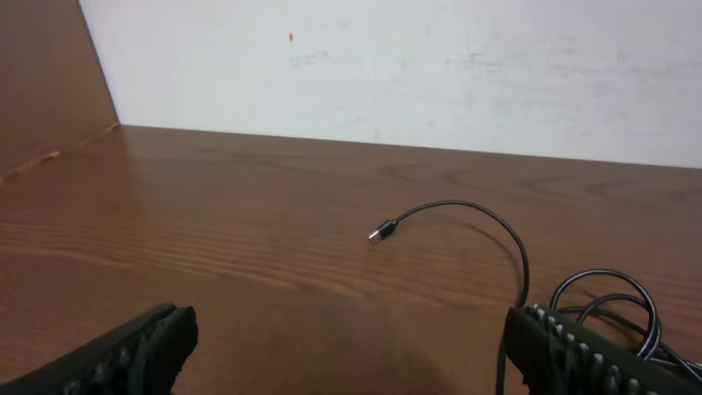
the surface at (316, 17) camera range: 53cm
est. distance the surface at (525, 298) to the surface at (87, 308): 39cm
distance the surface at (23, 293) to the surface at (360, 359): 31cm
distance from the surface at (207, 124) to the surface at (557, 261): 59cm
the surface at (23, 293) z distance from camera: 32cm
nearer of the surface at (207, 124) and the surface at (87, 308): The surface at (87, 308)
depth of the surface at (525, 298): 32cm
